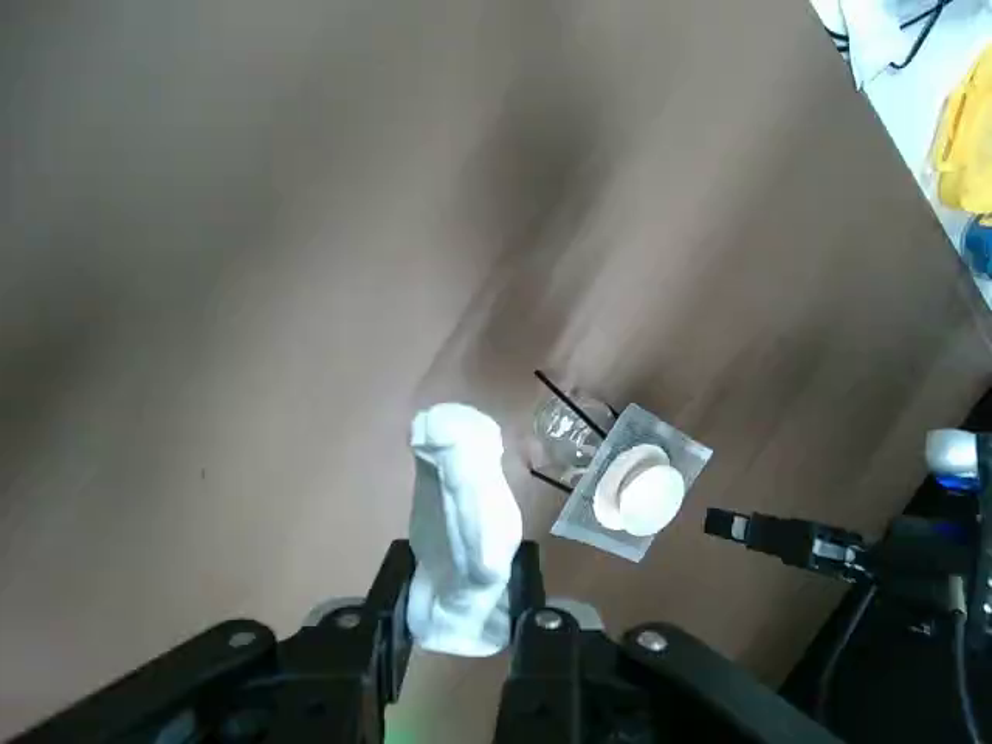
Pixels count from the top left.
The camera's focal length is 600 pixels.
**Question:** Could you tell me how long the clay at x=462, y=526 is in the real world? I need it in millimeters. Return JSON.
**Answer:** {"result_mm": 60}

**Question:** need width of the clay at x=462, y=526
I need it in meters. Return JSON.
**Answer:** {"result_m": 0.027}

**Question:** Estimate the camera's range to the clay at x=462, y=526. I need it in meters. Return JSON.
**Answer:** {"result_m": 0.135}

